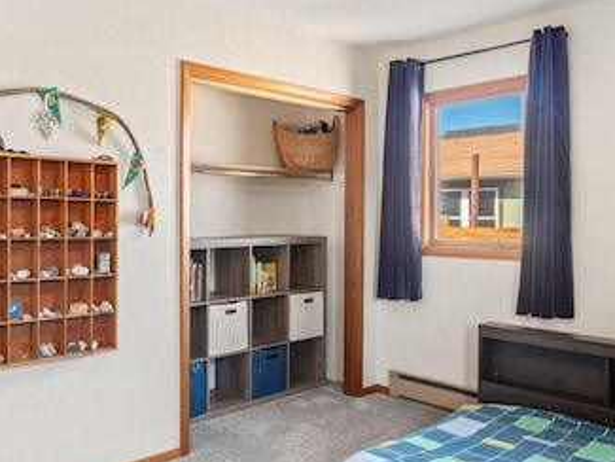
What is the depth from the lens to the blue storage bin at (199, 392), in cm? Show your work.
Opposite edges: (198, 360), (198, 417)
True span across the line of sight ≈ 37.6 cm
Apparent span = 417 − 360 = 57 px
Focal length ≈ 600 px
Depth = focal length × true span / apparent span = 600 × 37.6 / 57 = 395.8 cm
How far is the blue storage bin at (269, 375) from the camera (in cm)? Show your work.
Opposite edges: (269, 346), (269, 396)
True span across the line of sight ≈ 35.8 cm
Apparent span = 396 − 346 = 50 px
Depth = focal length × true span / apparent span = 600 × 35.8 / 50 = 429.6 cm
